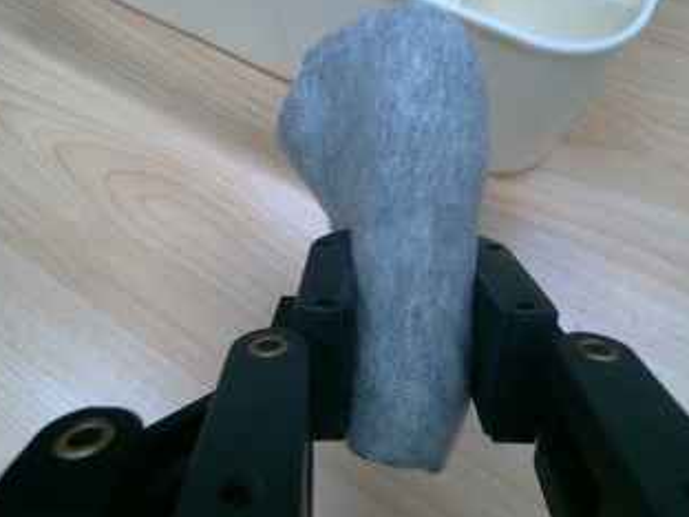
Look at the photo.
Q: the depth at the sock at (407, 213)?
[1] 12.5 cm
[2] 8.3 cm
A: [2]
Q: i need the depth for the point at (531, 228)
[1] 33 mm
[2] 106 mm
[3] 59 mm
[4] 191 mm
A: [4]
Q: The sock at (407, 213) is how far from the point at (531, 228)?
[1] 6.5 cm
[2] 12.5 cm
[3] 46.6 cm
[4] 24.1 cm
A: [2]
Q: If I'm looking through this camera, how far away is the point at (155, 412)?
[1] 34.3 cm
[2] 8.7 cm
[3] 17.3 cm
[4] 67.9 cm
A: [3]
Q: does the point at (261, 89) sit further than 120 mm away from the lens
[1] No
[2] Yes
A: [2]
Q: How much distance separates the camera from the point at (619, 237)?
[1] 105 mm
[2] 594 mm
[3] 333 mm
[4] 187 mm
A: [4]
